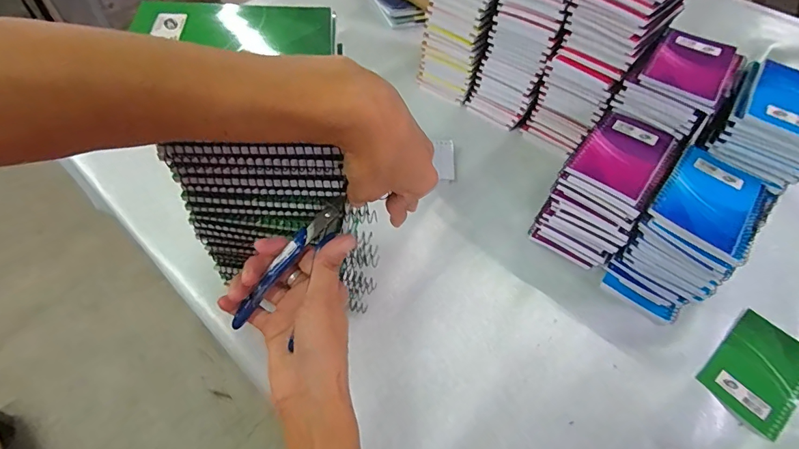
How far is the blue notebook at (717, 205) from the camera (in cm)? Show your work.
Endpoints: (666, 181), (756, 227)
True size ~ 10.6 cm
Size in pixels = sqrt((756 - 666)**2 + (227 - 181)**2) = 101 px
Focal length ~ 420 px
Depth = focal length * true size / size in pixels = 420 * 10.6 / 101 = 44.1 cm
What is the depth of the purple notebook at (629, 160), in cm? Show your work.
Endpoints: (589, 134), (663, 177)
True size ~ 9.7 cm
Size in pixels = sqrt((663 - 589)**2 + (177 - 134)**2) = 86 px
Depth = focal length * true size / size in pixels = 420 * 9.7 / 86 = 47.4 cm
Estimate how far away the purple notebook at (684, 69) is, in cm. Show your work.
Endpoints: (655, 50), (730, 81)
True size ~ 9.5 cm
Size in pixels = sqrt((730 - 655)**2 + (81 - 50)**2) = 81 px
Depth = focal length * true size / size in pixels = 420 * 9.5 / 81 = 49.3 cm
